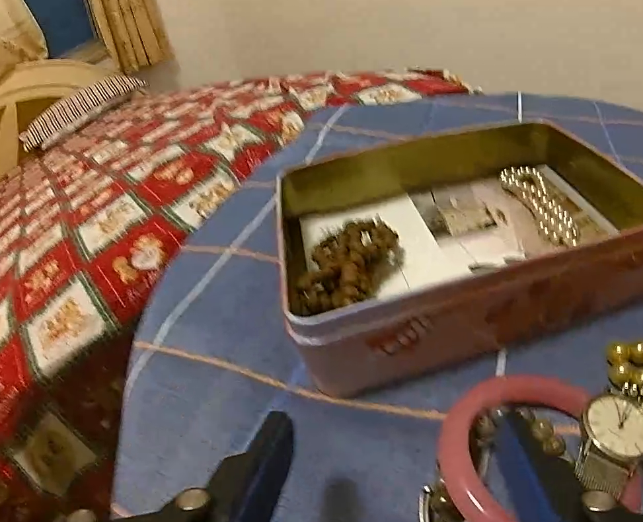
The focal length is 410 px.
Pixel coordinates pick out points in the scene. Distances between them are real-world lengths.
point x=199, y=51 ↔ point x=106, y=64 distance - 60 centimeters
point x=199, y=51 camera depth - 219 centimeters
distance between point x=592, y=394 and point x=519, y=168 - 20 centimeters
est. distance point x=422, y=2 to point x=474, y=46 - 28 centimeters
